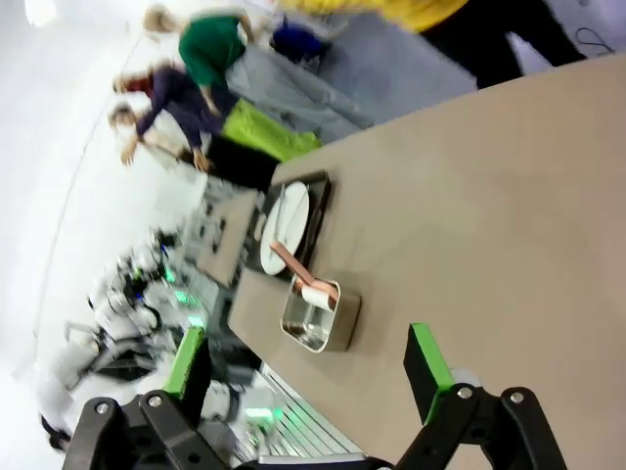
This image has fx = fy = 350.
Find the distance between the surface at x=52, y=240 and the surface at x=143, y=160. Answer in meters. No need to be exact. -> 1.7 metres
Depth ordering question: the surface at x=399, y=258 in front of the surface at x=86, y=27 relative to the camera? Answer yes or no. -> Yes
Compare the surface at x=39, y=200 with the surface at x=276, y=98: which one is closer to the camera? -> The surface at x=276, y=98
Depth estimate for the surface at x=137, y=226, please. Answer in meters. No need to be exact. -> 4.3 metres
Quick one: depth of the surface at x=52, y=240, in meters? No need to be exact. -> 3.8 metres
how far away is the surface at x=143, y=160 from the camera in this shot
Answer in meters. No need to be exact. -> 4.2 metres
